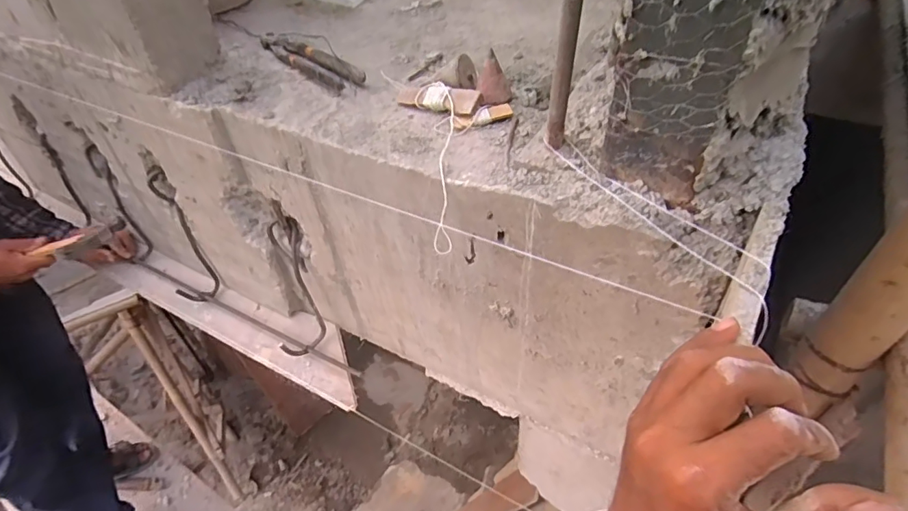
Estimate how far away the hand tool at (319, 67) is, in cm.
64.0
